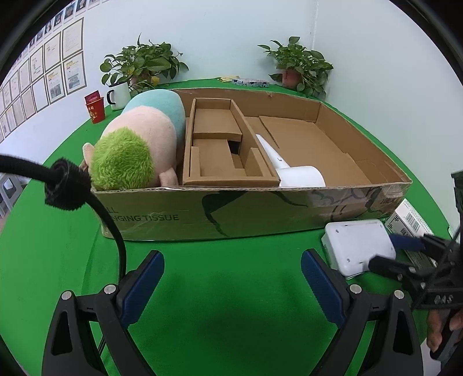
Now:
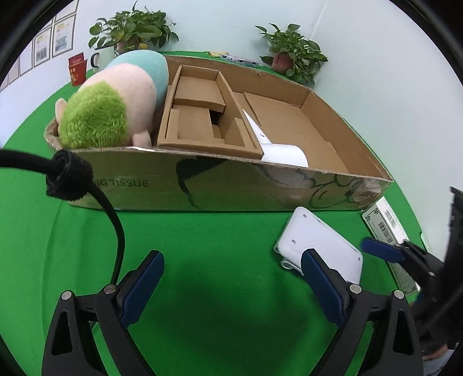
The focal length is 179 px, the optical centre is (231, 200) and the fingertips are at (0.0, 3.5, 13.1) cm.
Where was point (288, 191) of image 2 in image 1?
[309, 211]
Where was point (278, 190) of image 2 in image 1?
[299, 212]
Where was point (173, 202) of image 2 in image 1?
[203, 231]
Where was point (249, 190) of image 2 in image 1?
[272, 214]
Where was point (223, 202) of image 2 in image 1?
[249, 227]
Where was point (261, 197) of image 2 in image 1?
[284, 220]
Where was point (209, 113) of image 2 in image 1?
[227, 144]
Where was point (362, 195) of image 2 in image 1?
[383, 203]
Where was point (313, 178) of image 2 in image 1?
[330, 196]
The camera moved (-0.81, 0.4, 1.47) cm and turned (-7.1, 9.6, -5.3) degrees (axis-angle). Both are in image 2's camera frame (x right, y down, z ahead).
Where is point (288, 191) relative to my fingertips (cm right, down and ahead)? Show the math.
Match in image 1: (309, 211)
Lens distortion: too large to triangulate
Estimated depth ≈ 16.9 cm
Right of the camera ≈ 5.6 cm
Down from the camera ≈ -0.9 cm
Offset = (right, down, depth) − fingertips = (5.6, -0.9, 16.9) − (0.0, 3.5, 13.1) = (5.6, -4.4, 3.8) cm
Is that point where the fingertips would close? no
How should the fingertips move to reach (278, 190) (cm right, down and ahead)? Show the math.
Match in image 1: (299, 212)
Lens distortion: too large to triangulate
Estimated depth ≈ 16.5 cm
Right of the camera = (x − centre x) × depth / focal length = (278 − 231) × 16.5 / 179 = 4.3 cm
Down from the camera = (y − centre y) × depth / focal length = (190 − 200) × 16.5 / 179 = -0.9 cm
Offset = (right, down, depth) − fingertips = (4.3, -0.9, 16.5) − (0.0, 3.5, 13.1) = (4.3, -4.4, 3.4) cm
Is that point where the fingertips would close? no
